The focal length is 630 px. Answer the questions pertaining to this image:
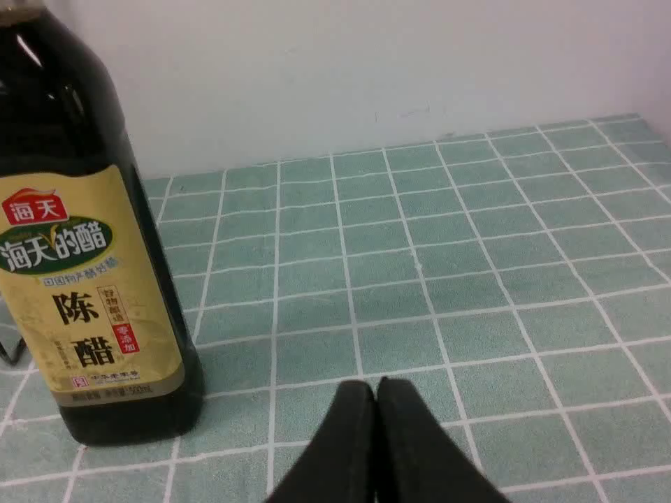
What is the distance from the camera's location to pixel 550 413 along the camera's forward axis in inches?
11.40

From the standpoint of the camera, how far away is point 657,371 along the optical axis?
0.988ft

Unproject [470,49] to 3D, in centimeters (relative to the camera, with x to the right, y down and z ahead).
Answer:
(10.8, -16.3, 51.1)

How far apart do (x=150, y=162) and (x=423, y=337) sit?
334mm

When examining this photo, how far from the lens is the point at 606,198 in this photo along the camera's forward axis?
43.4 centimetres

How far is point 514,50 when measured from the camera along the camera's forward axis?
51.1cm

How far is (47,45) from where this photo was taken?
0.205m

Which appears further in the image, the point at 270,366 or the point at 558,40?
the point at 558,40

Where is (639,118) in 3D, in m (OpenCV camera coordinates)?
(0.255, -0.112, 0.529)

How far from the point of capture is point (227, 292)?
0.402 m

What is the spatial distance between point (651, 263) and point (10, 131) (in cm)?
33.4

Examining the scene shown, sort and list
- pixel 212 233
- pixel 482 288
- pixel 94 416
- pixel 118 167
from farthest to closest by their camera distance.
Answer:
pixel 212 233 > pixel 482 288 > pixel 94 416 > pixel 118 167

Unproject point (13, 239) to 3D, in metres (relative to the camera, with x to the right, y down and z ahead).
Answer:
(-0.113, -0.004, 0.227)

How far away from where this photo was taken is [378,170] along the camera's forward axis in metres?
0.516

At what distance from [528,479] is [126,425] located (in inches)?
7.08

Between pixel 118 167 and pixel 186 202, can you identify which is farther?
pixel 186 202

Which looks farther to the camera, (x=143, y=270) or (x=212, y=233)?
(x=212, y=233)

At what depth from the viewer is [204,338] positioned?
14.39 inches

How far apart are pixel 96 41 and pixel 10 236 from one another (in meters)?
0.337

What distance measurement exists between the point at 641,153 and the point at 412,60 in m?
0.192

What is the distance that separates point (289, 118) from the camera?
1.787 ft

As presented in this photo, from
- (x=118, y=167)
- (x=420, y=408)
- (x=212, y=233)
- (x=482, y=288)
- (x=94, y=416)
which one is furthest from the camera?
(x=212, y=233)

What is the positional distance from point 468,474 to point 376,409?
23 mm
